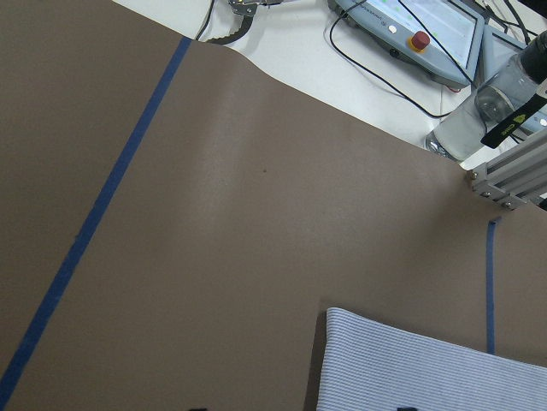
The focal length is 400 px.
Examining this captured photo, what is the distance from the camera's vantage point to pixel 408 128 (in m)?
0.639

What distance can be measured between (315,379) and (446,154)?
1.430 ft

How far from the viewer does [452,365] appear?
1.227ft

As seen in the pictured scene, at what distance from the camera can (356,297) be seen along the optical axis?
0.370 m

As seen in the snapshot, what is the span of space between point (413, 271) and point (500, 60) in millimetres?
567

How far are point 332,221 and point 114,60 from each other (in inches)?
10.17

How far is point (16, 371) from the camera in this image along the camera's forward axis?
258 millimetres

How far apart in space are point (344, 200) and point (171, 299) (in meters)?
0.197

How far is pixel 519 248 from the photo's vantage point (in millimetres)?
474

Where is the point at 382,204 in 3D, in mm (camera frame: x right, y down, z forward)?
(116, -4, 423)

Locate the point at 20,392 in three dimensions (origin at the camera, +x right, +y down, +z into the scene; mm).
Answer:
(-163, 119, 254)

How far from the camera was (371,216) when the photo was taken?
412mm

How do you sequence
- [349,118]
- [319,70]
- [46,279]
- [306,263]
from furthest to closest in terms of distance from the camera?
1. [319,70]
2. [349,118]
3. [306,263]
4. [46,279]

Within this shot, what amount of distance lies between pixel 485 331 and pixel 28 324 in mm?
413

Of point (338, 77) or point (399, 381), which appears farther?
point (338, 77)

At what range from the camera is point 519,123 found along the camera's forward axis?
0.492 metres

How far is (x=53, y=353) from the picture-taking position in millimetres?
269

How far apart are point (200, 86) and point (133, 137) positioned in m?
0.090

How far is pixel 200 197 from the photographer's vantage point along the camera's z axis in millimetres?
352

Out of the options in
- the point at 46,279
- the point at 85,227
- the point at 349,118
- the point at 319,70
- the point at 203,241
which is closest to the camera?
the point at 46,279

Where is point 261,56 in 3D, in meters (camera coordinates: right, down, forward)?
(-0.019, -0.222, 0.582)

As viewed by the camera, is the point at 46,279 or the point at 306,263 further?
the point at 306,263

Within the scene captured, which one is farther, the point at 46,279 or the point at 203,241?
the point at 203,241
